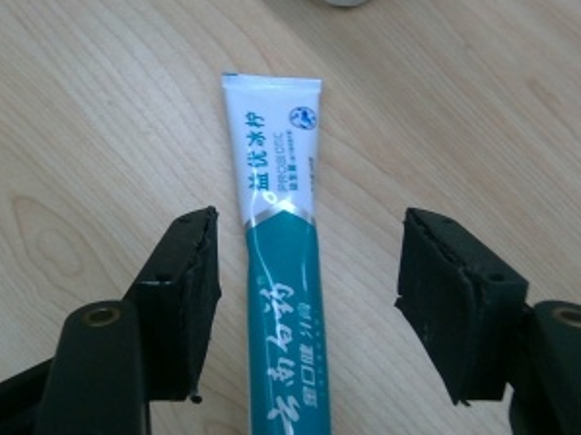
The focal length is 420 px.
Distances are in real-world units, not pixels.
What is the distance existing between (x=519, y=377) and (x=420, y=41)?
192mm

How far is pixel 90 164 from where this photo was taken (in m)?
0.185

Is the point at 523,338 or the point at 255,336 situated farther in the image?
the point at 255,336

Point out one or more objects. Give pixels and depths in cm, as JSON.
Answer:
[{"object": "white-and-teal toothpaste tube", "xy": [280, 263], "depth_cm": 16.1}]

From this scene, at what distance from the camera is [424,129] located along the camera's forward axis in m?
0.208

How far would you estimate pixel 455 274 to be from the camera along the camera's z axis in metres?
0.075

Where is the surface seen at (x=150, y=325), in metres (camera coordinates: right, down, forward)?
(-0.024, 0.018, 0.070)

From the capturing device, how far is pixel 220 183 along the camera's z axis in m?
0.190

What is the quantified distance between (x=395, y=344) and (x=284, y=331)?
0.057 m

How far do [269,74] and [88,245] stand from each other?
0.378ft

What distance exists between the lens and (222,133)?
0.196 m

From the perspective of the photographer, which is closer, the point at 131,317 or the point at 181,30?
the point at 131,317

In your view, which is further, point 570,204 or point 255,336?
point 570,204

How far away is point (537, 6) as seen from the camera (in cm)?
23.2

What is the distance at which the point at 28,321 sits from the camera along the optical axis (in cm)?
16.8

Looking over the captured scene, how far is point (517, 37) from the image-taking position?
0.740ft

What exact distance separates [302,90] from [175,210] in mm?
79

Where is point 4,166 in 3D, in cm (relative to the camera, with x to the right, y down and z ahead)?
(-12.6, -2.3, 18.0)
